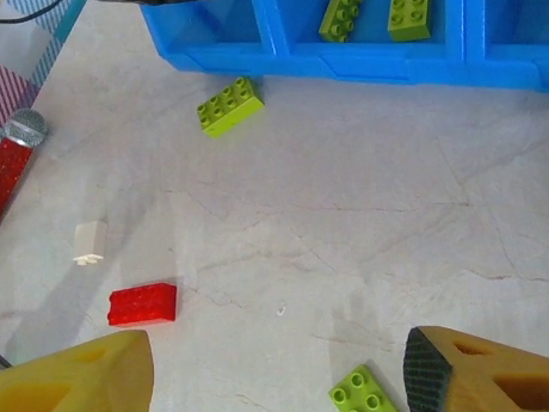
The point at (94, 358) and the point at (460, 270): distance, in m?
0.284 metres.
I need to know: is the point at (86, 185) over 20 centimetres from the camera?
Yes.
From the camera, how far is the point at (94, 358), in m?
0.079 metres.
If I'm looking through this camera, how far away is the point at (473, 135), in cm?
34.1 centimetres.
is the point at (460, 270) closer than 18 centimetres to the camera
No.
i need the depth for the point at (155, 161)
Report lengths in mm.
503 millimetres.
